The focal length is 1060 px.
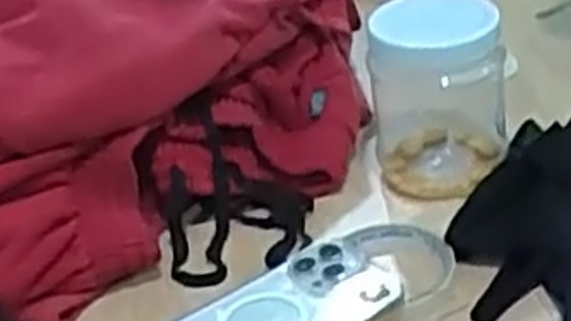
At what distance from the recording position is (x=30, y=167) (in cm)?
69.5

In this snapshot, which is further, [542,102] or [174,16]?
[542,102]

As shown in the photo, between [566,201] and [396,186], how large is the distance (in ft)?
0.45

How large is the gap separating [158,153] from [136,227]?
0.166 feet

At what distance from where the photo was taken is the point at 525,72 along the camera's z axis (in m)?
0.89

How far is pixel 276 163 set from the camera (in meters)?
0.77

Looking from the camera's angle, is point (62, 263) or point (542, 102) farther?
point (542, 102)

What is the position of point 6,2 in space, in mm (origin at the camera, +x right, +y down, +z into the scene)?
(-186, -106, 734)

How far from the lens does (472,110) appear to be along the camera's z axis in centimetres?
80.3

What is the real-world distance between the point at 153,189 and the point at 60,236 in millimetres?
80

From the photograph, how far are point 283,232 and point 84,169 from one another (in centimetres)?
13.9

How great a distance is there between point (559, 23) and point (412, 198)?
1.066 ft

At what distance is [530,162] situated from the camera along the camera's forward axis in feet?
2.33

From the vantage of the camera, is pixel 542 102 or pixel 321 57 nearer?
pixel 321 57

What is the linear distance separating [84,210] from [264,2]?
0.654 ft

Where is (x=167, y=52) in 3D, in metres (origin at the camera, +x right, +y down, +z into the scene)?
(-0.078, -0.072, 0.717)

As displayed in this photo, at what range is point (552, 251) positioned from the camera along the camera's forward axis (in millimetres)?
655

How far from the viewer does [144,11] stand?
76.1 cm

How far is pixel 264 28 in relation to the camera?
29.99 inches

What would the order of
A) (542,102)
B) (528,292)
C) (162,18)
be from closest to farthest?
(528,292)
(162,18)
(542,102)

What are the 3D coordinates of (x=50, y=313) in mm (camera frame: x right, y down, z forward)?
(-144, 94, 684)

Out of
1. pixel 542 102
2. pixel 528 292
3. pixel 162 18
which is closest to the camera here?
pixel 528 292

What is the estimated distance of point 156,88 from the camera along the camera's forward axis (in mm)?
711
